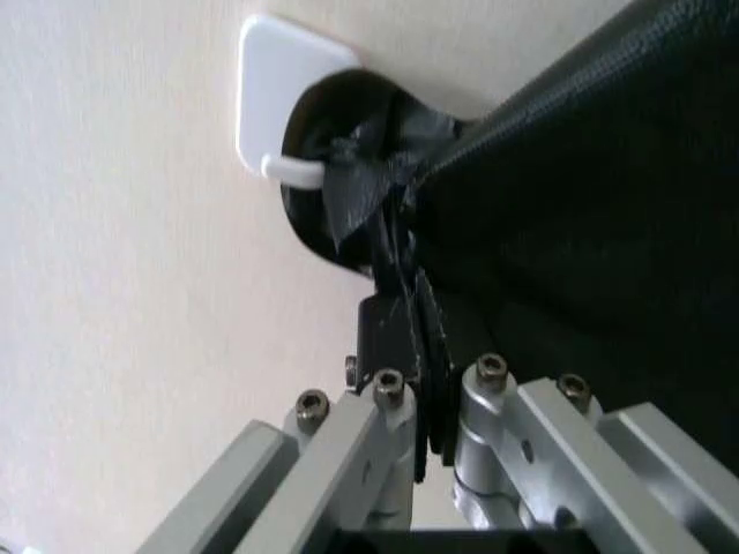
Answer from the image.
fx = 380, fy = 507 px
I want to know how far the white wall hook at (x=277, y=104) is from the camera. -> 151 millimetres
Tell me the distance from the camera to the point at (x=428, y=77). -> 141 millimetres
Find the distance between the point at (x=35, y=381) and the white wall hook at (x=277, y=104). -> 279 millimetres
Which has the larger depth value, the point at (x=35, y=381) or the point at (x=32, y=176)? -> the point at (x=35, y=381)
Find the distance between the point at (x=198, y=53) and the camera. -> 152 millimetres
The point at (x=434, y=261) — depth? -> 124 millimetres
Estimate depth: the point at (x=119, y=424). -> 290 millimetres
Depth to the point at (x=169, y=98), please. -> 162 millimetres
